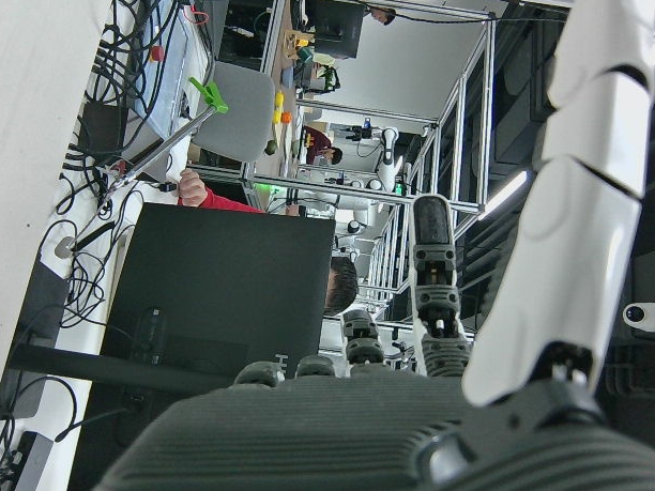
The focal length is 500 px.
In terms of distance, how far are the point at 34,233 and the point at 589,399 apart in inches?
24.27

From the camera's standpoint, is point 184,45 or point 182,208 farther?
point 184,45

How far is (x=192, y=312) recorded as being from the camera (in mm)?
730

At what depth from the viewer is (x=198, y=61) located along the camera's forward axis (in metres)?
1.344

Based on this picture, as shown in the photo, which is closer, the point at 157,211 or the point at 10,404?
the point at 10,404

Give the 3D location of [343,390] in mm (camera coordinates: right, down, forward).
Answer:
(3, 32, 108)

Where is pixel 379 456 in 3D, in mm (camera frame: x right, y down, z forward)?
(9, 37, 86)

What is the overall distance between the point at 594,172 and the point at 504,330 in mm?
33

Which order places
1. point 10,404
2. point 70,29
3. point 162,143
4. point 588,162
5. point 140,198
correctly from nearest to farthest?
point 588,162, point 70,29, point 10,404, point 162,143, point 140,198

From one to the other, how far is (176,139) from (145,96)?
0.113 metres

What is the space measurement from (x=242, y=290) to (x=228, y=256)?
6.0 centimetres

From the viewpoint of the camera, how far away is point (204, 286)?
74.3 cm

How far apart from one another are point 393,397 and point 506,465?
0.033 metres

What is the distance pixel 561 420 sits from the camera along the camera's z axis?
2.96 inches

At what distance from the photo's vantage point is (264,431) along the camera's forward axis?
0.093 metres

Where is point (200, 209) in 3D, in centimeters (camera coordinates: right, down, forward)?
(-20.1, -5.8, 78.9)

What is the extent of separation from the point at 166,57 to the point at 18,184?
0.568 meters

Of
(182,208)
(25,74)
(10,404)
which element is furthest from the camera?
(182,208)

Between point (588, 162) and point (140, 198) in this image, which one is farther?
point (140, 198)

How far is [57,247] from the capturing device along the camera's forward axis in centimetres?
70.9

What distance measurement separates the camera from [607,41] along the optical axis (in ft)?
0.324

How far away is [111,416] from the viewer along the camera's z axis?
696 millimetres

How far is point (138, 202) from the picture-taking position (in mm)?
1052
